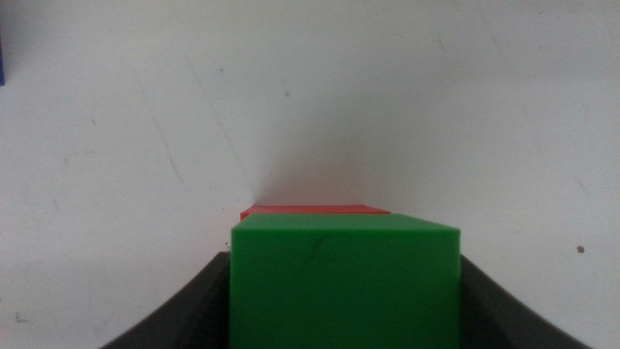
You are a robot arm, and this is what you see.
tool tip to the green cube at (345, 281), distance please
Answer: 0.023 m
